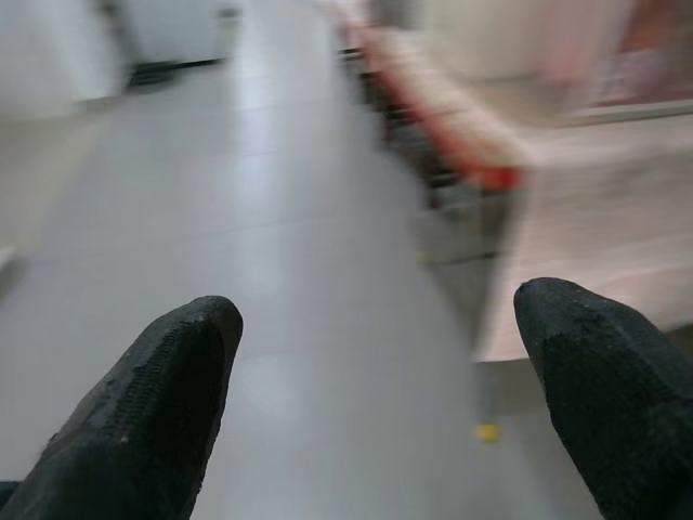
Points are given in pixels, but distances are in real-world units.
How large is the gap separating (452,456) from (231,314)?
931mm

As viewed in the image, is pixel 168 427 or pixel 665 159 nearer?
pixel 168 427

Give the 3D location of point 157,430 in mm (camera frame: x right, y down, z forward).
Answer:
(-28, 25, 64)

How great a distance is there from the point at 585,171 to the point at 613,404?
311 millimetres

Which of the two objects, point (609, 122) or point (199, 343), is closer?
point (199, 343)

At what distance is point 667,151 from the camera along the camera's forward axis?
12.88 inches

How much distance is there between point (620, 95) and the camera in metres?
0.334

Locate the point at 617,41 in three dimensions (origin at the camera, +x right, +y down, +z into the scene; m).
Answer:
(0.186, -0.152, 0.306)

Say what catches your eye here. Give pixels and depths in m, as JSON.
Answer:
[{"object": "small yellow foot cap", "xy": [485, 432], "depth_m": 0.931}]

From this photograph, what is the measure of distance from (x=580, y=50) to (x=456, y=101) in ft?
0.370

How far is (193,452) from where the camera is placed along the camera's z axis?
0.072 meters

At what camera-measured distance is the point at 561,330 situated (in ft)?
0.269

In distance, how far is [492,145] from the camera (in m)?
0.352

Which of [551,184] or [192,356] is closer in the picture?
[192,356]

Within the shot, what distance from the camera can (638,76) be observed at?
32.6 cm

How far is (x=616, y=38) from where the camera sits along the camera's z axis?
304 mm

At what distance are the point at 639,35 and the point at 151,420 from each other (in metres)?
0.379

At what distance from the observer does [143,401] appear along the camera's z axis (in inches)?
2.51
